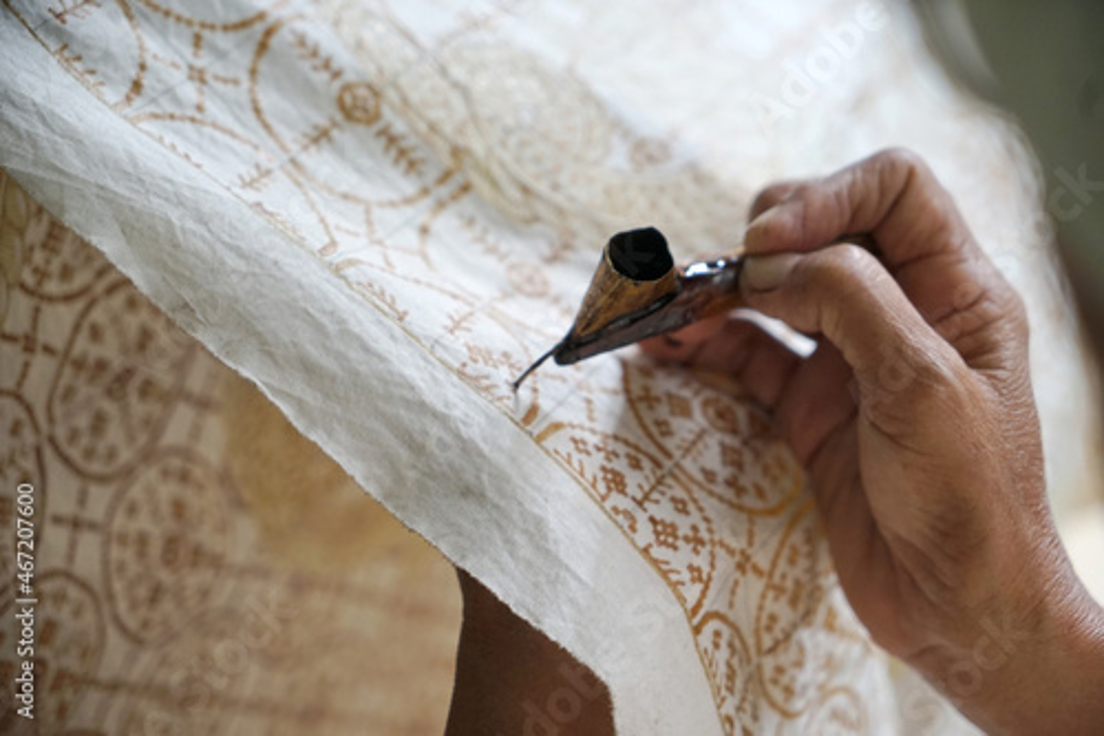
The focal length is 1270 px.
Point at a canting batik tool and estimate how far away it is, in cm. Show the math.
Position in the image: (643, 297)
Edge pixels: (515, 381), (740, 253)
Apparent span = √((740 − 515)² + (381 − 253)²) = 259 px
Actual span ≈ 6.2 cm
Distance = focal length × actual span / apparent span = 1270 × 6.2 / 259 = 30.4 cm
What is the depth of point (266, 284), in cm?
29.7
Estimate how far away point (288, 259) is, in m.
0.302
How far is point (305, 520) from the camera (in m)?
0.398
